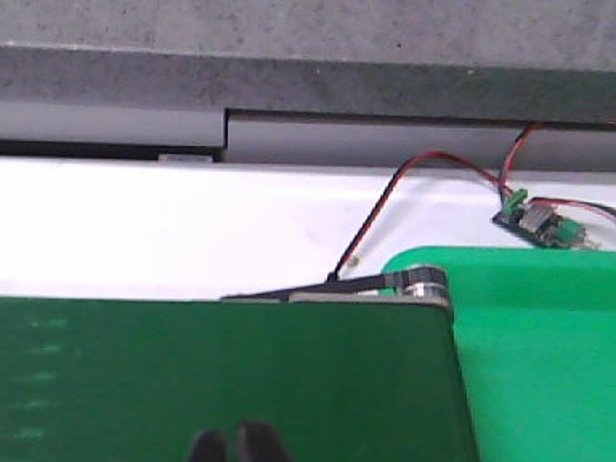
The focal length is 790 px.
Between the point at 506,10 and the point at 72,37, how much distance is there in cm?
28.0

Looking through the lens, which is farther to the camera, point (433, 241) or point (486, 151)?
point (486, 151)

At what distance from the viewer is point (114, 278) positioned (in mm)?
468

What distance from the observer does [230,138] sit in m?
0.550

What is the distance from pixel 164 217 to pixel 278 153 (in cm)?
9.9

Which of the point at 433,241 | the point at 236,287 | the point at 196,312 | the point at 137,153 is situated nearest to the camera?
the point at 196,312

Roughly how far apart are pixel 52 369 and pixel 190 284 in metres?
0.140

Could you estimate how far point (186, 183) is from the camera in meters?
0.534

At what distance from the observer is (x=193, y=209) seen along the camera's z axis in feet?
1.695

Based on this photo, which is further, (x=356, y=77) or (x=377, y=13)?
(x=377, y=13)

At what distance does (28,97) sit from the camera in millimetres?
497

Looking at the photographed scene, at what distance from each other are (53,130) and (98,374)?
0.837 ft

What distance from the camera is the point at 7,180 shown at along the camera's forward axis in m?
0.521

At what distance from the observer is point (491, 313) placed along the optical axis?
47.0 cm

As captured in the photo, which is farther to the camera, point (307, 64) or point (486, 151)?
point (486, 151)

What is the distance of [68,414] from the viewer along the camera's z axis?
32.4cm

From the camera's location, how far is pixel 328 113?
21.03 inches

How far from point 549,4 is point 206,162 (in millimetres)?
250

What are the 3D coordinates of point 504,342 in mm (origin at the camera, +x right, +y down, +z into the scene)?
(109, 63, 455)

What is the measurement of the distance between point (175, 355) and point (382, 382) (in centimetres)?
9.3

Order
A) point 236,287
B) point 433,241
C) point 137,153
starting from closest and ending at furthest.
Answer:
point 236,287 < point 433,241 < point 137,153

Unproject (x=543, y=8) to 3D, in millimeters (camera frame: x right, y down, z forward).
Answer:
(152, -144, 548)

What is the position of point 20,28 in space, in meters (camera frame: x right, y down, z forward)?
(-0.179, -0.126, 0.486)
